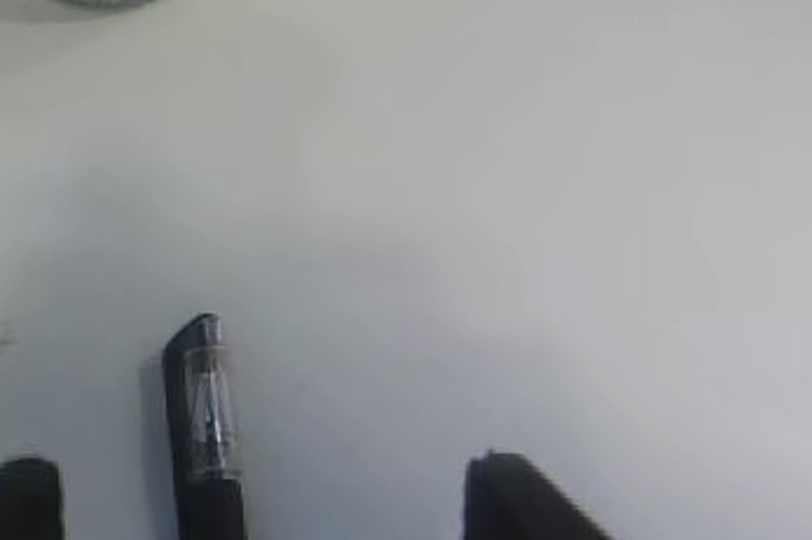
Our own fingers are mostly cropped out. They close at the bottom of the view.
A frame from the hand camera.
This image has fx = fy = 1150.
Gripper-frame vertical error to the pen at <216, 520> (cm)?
6.3 down
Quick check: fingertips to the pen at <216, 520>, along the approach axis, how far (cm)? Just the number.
9.2
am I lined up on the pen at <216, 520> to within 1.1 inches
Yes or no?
no
